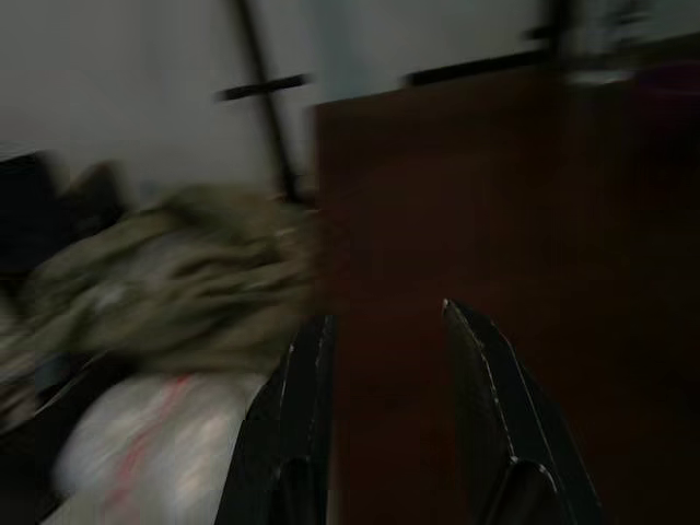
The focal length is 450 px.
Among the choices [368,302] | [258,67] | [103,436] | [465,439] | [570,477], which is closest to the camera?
[570,477]

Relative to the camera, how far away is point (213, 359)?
0.85m

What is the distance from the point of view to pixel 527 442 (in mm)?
68

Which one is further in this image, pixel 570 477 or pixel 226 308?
pixel 226 308

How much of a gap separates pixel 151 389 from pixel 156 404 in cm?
4.6

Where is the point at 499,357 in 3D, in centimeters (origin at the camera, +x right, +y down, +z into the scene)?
(2.7, 1.7, 8.2)

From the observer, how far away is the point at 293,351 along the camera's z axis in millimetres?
88

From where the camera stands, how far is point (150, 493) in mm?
692

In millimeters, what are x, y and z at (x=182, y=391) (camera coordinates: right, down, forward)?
(-315, 234, 820)

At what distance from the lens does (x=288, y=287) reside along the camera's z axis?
85.0 centimetres

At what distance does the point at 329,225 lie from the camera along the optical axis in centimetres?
40.8

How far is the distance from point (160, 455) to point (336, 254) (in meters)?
0.56

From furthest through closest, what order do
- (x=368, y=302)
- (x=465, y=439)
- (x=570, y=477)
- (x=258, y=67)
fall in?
1. (x=258, y=67)
2. (x=368, y=302)
3. (x=465, y=439)
4. (x=570, y=477)

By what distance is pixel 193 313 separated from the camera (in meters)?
0.79

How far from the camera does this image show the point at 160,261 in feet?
3.06

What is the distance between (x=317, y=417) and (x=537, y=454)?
3.4 centimetres

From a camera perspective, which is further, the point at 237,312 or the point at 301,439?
the point at 237,312

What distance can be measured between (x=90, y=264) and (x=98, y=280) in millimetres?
41

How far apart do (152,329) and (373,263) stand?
58.2 centimetres

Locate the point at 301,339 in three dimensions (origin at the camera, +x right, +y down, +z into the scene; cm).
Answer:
(-1.1, 1.6, 9.2)

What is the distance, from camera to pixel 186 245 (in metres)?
0.94

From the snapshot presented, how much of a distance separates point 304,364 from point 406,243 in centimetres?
28.9

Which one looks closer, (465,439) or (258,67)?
(465,439)
